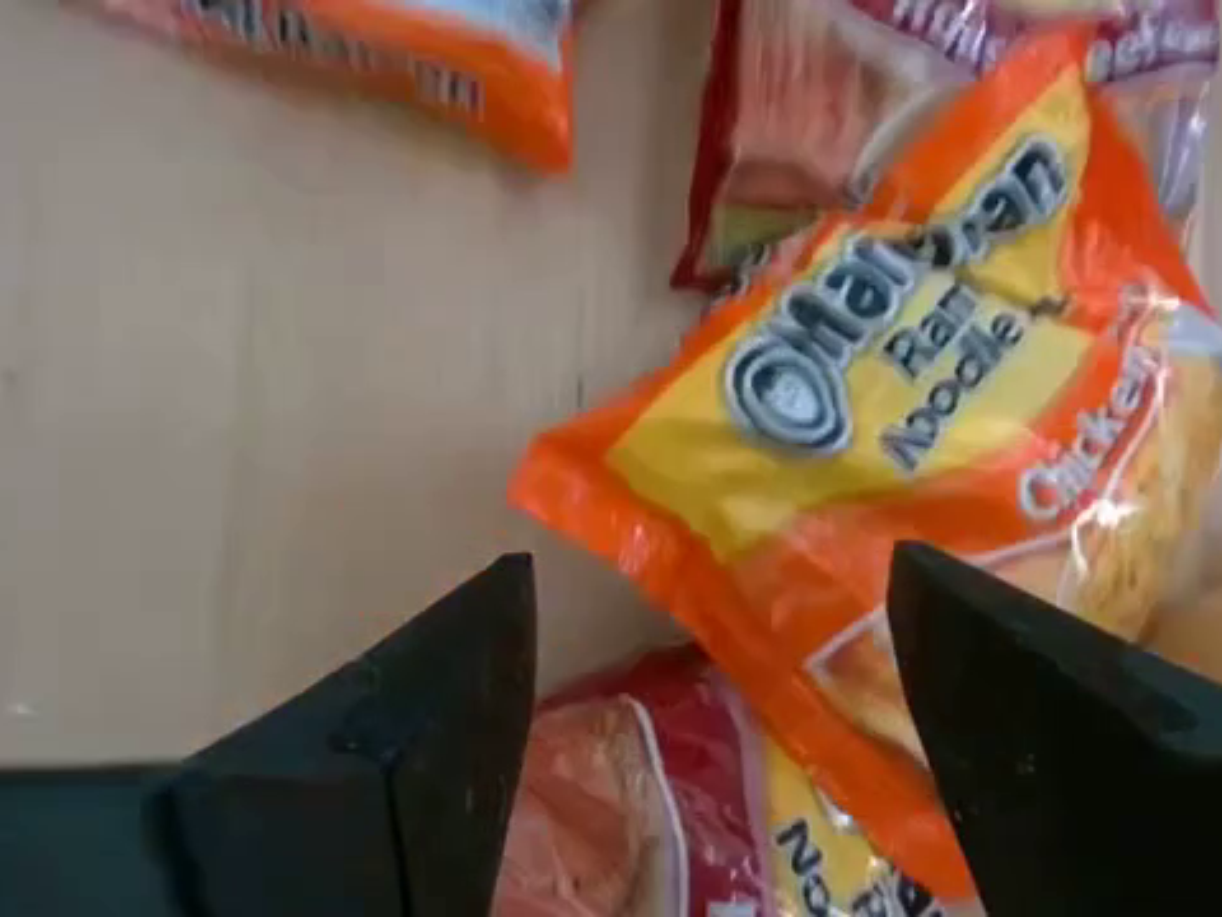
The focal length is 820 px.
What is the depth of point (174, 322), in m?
0.151
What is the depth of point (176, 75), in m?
0.153
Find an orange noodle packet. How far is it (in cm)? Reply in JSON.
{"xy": [467, 59], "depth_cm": 14.7}
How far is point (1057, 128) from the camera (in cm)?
15.4
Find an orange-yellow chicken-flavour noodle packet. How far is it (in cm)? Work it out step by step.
Location: (961, 383)
Endpoints: (779, 247), (1152, 602)
Span in the image = sqrt((1152 - 779)**2 + (602 - 247)**2) = 515 px
Actual span ~ 10.0 cm
Distance from the camera = focal length * actual span / span in the image = 820 * 10.0 / 515 = 15.9 cm
